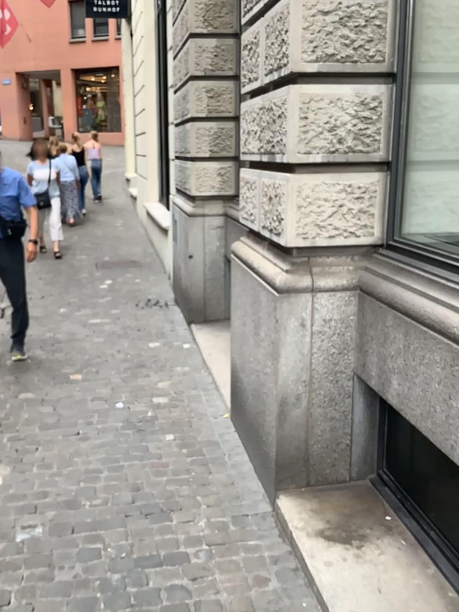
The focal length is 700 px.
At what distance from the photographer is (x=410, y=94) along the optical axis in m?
2.72

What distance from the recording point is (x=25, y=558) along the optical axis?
8.33 feet

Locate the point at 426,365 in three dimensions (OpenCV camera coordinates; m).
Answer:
(0.60, 0.18, 2.15)

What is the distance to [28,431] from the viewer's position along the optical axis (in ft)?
12.3

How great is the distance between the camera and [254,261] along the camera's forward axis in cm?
314

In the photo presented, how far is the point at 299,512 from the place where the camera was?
273 cm

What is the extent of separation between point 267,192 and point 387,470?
1.25 metres

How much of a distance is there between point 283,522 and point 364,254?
1065 mm

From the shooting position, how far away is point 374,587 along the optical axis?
7.38 ft

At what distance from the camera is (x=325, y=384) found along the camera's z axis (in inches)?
111

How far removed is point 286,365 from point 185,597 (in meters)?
0.94

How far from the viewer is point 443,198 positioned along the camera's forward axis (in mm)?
2844

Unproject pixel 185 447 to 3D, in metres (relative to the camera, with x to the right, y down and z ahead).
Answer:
(-0.23, 0.72, 3.57)

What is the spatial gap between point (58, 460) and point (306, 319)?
1483mm

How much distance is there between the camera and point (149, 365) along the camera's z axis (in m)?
4.90

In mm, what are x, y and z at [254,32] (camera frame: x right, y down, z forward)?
(106, -1193, 3084)

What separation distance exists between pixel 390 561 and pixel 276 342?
3.01 ft

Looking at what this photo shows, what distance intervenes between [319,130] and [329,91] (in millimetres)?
142
